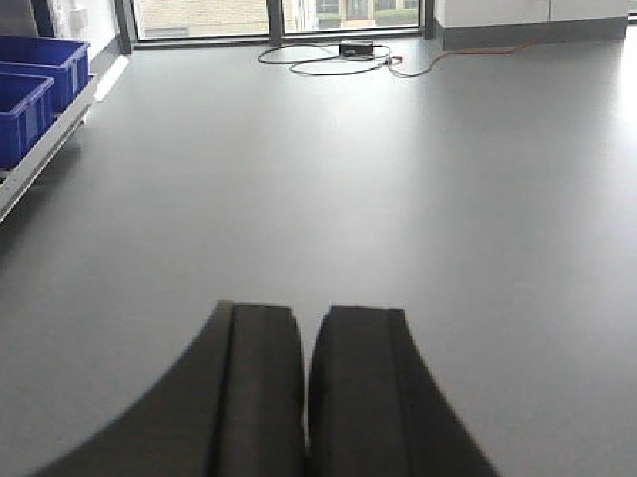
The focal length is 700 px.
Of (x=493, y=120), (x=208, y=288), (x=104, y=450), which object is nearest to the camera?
(x=104, y=450)

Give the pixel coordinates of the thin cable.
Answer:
(476, 51)

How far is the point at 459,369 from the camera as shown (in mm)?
1437

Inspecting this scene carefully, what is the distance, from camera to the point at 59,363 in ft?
4.92

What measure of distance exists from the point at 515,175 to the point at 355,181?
491 mm

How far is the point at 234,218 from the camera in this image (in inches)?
80.06

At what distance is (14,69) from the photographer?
2.11 meters

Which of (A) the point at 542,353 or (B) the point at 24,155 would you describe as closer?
(A) the point at 542,353

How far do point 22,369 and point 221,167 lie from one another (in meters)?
1.06

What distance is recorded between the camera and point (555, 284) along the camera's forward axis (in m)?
1.67

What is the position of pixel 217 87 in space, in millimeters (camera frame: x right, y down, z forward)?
(-463, -700, 3158)

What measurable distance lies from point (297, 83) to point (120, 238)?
4.725 feet

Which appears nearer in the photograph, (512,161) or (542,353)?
(542,353)

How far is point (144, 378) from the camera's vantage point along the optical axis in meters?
1.44

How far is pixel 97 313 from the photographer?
1.65 meters

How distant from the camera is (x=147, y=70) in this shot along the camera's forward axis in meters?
3.47

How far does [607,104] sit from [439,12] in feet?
3.71

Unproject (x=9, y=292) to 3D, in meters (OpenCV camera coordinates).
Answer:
(-0.782, 0.137, 1.750)
